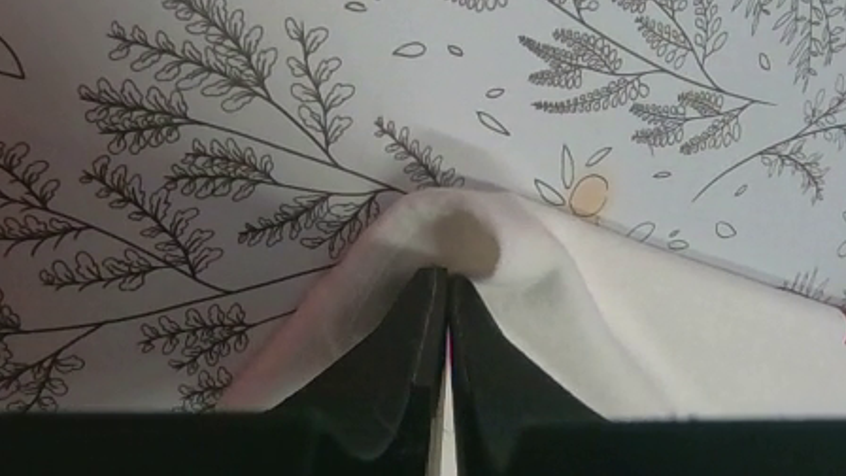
How should I move, left or right, to get my gripper in line with the white cloth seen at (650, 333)?

right

Distance the end effector must still advance to draw even with the white cloth, in inches?

0.5

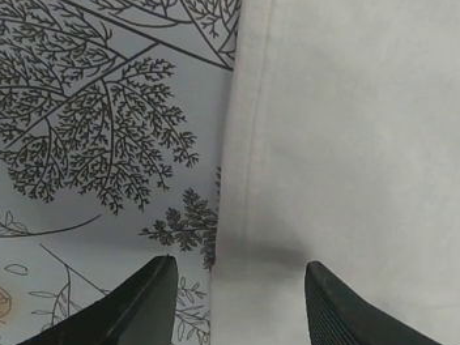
How should I move, left or right, to get my gripper in line with the white cloth seen at (400, 8)?

right

Distance the end effector must still advance to draw even with the white cloth seen at (400, 8), in inches?

1.3

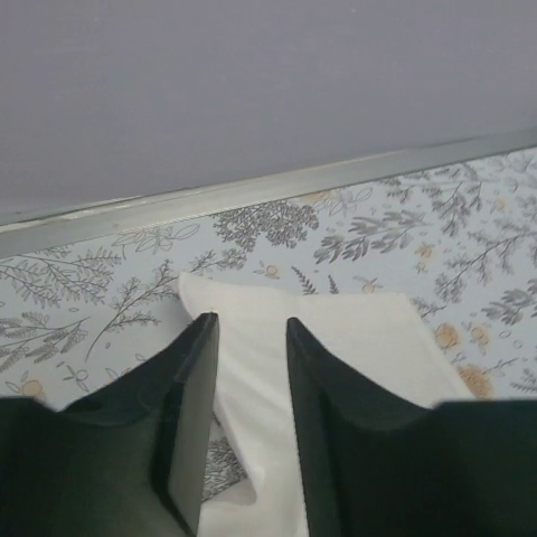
How should I move, left or right, to get my gripper in line with the white cloth seen at (377, 332)?

right

Distance the end effector must still advance to draw even with the white cloth seen at (377, 332), in inches?

3.4

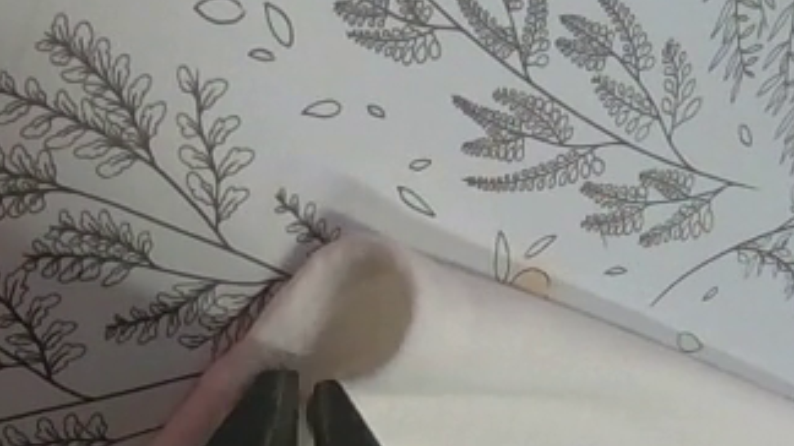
How should I move, left or right, to get my gripper in line with the white cloth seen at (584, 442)?

right

Distance the end effector must still advance to draw even with the white cloth, in inches?

0.6

